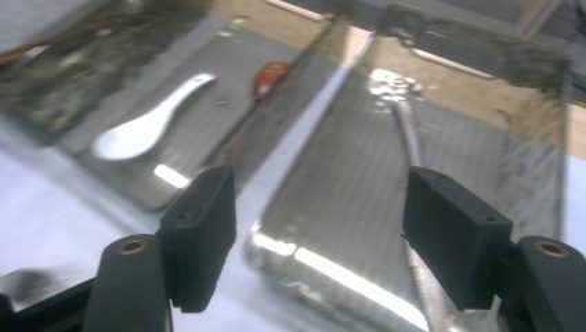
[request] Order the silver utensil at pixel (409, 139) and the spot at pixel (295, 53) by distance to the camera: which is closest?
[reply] the silver utensil at pixel (409, 139)
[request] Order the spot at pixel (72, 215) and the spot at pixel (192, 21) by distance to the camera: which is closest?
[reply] the spot at pixel (72, 215)
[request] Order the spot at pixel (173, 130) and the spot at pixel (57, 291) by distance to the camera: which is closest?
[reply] the spot at pixel (57, 291)
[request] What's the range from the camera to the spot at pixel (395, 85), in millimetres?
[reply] approx. 321 millimetres
